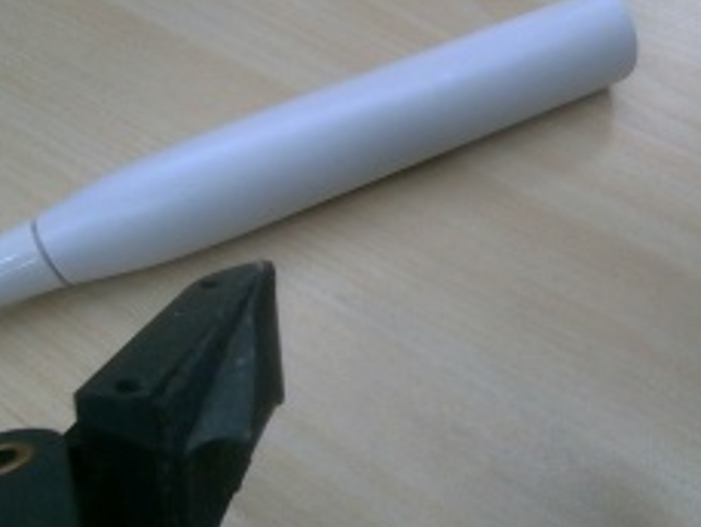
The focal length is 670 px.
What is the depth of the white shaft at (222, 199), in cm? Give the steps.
Real span ≈ 2.3 cm
Opposite edges: (199, 140), (236, 234)
Span in the image = √((236 - 199)² + (234 - 140)²) = 101 px
Distance = focal length · real span / span in the image = 670 · 2.3 / 101 = 15.3 cm
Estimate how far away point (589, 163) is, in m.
0.179
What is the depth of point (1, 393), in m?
0.141
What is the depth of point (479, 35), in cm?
17.1
